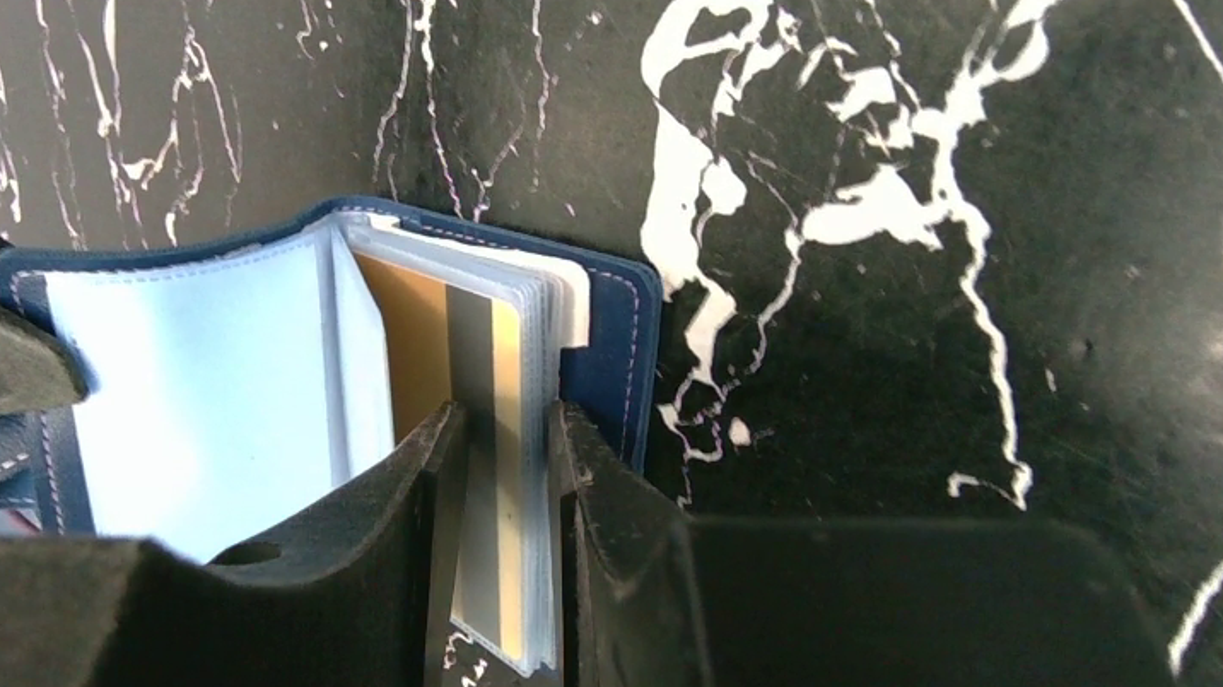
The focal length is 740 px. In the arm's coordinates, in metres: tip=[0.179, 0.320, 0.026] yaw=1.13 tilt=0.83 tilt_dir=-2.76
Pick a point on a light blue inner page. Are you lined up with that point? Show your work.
Light blue inner page: at (193, 392)
Where the gripper would land if lowered vertically: (503, 418)
Offset right in the picture ~ -0.044 m
Offset up in the picture ~ 0.008 m
Picture right, in the arm's axes = (cos(yaw), sin(yaw)) = (cos(1.13), sin(1.13)) = (0.427, 0.904)
Picture up, in the arm's axes = (-sin(yaw), cos(yaw)) = (-0.904, 0.427)
Move = offset right * picture right + offset up * picture up = -0.044 * (0.427, 0.904) + 0.008 * (-0.904, 0.427) = (-0.026, -0.036) m
New position = tip + move = (0.179, 0.320) + (-0.026, -0.036) = (0.153, 0.284) m
Distance to move = sqrt((-0.026)**2 + (-0.036)**2) = 0.044 m
Lined up (within 0.02 m)? 0.044 >= 0.02, so no
